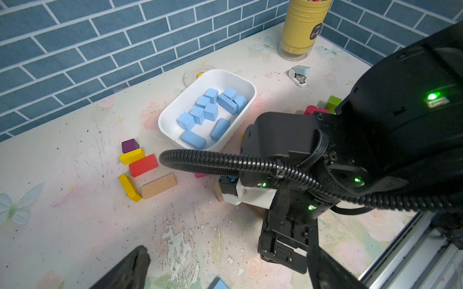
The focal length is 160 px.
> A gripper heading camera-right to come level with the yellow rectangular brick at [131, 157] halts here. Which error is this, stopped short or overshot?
overshot
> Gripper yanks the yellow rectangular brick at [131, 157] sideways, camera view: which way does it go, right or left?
right
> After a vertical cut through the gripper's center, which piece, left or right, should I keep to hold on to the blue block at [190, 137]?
left
